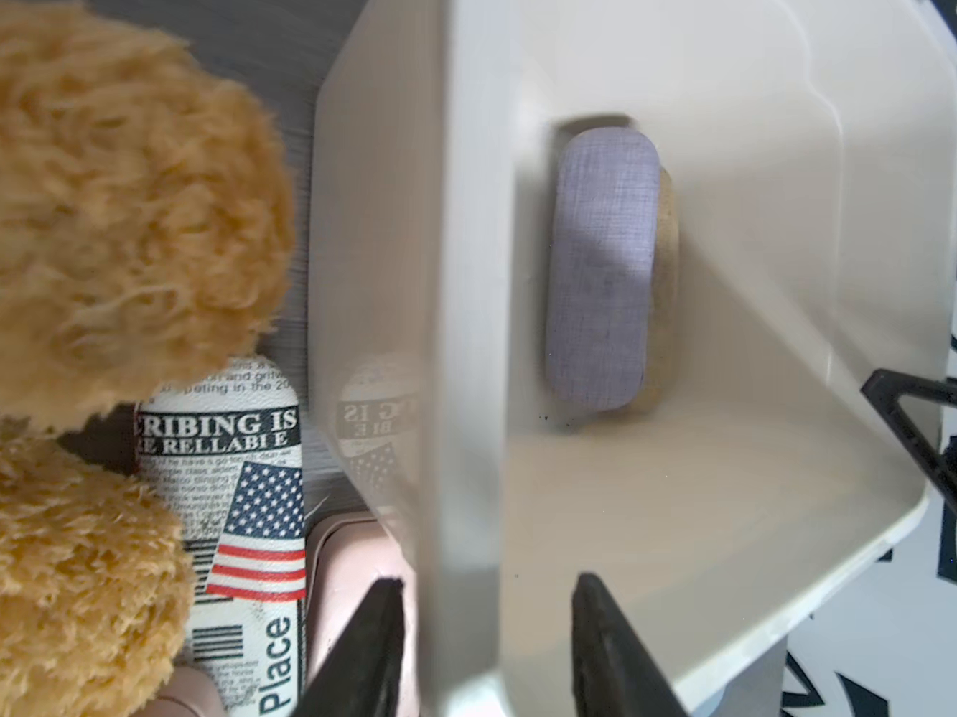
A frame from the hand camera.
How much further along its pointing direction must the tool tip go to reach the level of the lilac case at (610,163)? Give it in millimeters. Roughly 227mm
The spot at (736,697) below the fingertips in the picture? Yes
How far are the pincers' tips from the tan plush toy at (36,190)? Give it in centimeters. Roughly 9.7cm
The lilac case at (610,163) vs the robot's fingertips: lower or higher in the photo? Higher
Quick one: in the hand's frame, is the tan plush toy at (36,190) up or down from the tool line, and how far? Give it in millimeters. 74mm up
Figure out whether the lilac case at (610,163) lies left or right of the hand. Right
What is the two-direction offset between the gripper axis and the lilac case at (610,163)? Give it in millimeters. 77mm right and 45mm up
